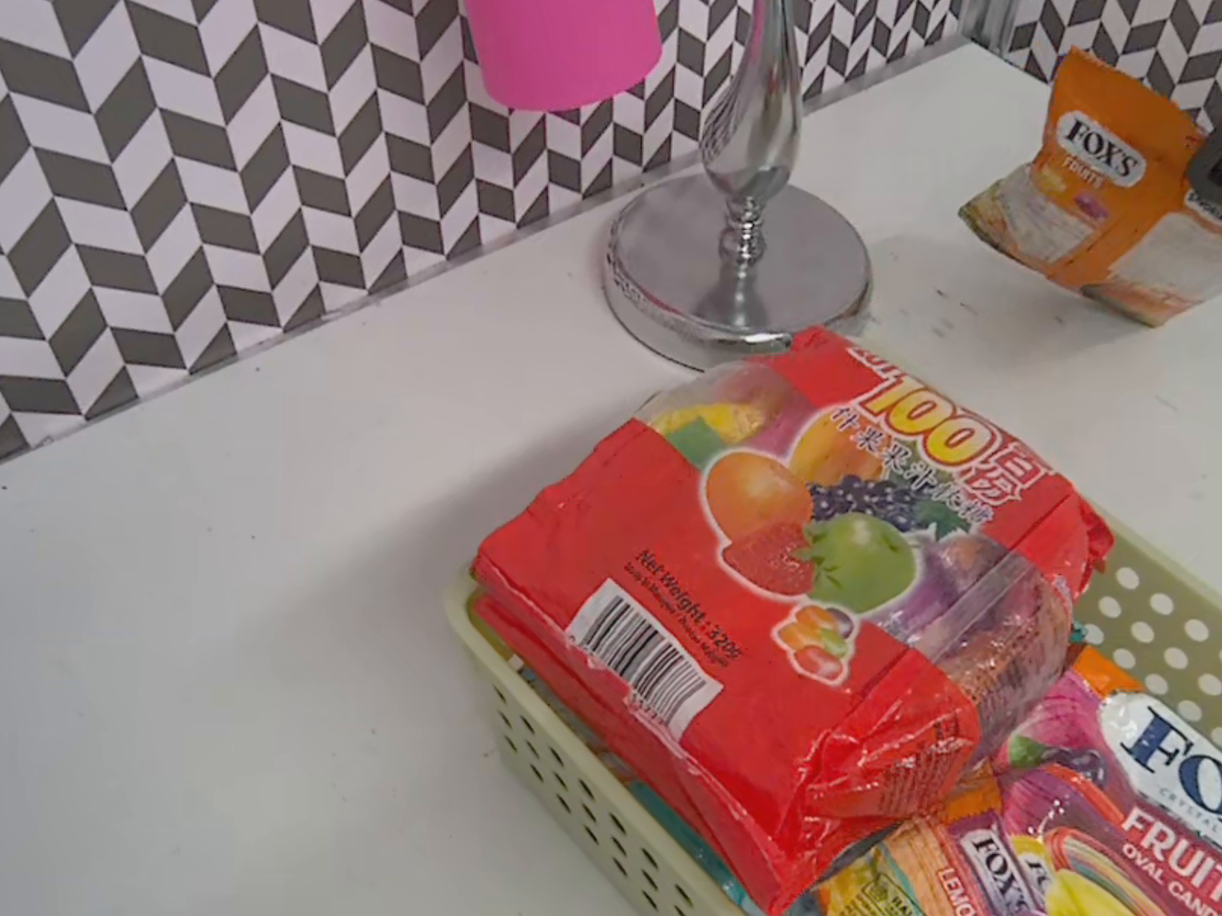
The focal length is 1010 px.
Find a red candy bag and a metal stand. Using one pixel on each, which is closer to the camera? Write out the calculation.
Red candy bag: pixel (789, 588), depth ~ 31.1 cm
Metal stand: pixel (738, 267), depth ~ 55.6 cm
Depths: 31.1 < 55.6
Closer to the camera: red candy bag
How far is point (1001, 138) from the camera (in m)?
0.714
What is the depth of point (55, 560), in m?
0.430
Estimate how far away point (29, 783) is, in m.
0.369
